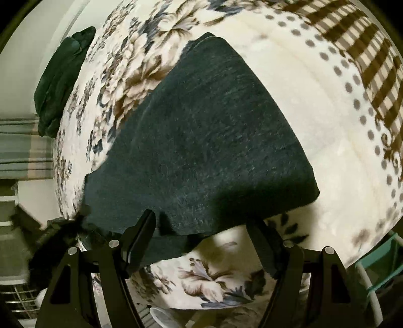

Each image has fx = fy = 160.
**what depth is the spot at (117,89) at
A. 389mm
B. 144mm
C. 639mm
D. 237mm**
D

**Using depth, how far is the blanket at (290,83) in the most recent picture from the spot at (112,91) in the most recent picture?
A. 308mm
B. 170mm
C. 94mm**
A

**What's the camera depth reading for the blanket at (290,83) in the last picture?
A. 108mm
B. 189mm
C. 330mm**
A

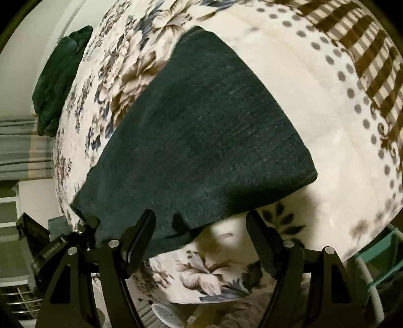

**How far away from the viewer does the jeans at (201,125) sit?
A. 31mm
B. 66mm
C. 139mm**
C

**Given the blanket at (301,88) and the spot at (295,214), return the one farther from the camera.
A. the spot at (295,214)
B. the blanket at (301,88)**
A

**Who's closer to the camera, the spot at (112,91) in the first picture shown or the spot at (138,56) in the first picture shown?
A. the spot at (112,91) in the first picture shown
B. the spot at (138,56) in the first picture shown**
B

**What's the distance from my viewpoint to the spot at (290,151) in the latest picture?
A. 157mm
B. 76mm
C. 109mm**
C

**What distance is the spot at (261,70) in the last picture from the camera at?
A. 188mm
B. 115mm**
B

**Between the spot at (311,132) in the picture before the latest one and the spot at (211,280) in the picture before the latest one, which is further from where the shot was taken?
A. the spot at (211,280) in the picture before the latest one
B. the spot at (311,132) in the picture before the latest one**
A

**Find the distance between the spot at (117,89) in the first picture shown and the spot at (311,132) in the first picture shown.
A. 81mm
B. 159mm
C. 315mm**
C

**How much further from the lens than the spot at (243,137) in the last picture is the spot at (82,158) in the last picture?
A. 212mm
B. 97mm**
A

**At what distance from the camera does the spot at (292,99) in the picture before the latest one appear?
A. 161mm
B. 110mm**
B

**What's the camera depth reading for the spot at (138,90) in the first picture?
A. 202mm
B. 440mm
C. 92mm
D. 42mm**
A

